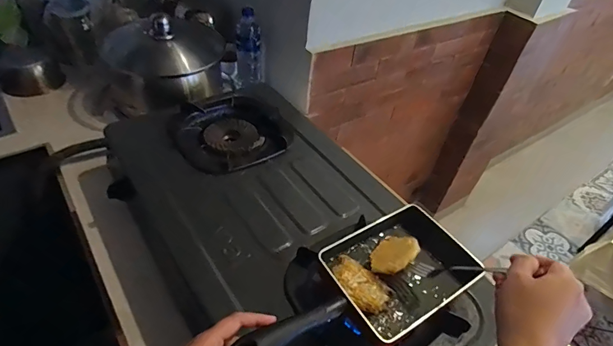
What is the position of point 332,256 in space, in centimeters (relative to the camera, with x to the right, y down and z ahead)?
(3.5, 11.1, 49.5)

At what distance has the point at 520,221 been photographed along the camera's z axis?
2118mm

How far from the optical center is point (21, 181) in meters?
0.78

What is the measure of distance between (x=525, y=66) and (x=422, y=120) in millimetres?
438

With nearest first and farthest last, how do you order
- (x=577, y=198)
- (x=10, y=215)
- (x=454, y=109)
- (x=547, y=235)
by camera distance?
(x=10, y=215) → (x=454, y=109) → (x=547, y=235) → (x=577, y=198)

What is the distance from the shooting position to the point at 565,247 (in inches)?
77.92

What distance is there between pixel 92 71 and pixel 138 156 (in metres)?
0.57

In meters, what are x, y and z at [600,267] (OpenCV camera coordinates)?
(0.846, 0.270, 1.074)

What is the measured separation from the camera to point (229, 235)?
1.803 feet

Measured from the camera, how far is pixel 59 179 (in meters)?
0.77

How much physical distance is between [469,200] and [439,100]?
95.1 cm

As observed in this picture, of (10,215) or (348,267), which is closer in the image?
(348,267)

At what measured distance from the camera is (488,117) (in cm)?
153.0

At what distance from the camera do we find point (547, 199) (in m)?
2.34

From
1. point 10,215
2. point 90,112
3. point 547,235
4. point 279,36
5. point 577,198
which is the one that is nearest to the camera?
point 10,215

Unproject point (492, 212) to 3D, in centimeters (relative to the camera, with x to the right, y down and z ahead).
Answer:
(105.5, 22.5, 212.7)

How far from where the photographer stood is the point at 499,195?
7.490 feet

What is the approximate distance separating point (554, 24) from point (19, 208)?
1752mm

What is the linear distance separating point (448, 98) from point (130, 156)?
119.7cm

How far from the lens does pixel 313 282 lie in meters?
0.53

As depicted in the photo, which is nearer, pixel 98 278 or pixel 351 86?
pixel 98 278

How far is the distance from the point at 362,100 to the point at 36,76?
2.931 ft

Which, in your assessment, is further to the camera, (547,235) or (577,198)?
(577,198)
